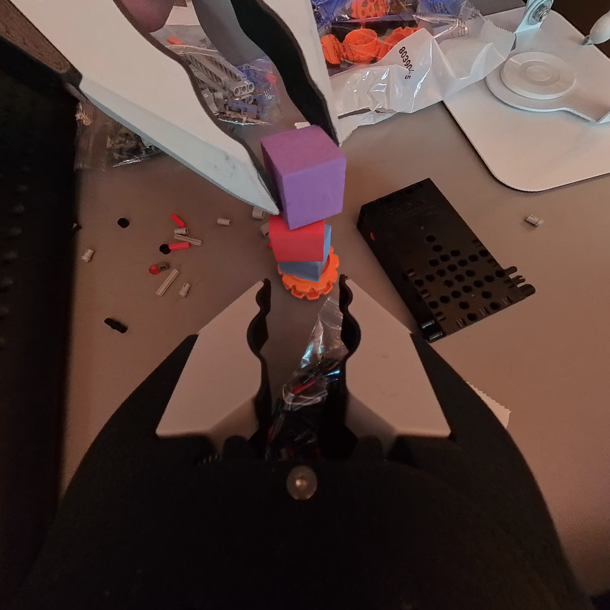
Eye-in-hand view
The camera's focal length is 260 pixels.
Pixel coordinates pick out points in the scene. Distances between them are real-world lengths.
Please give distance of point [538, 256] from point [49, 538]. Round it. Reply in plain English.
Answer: Looks like 27 centimetres.
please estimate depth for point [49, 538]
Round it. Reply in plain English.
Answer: Looks like 5 centimetres.
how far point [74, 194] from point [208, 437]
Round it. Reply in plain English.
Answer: About 28 centimetres.
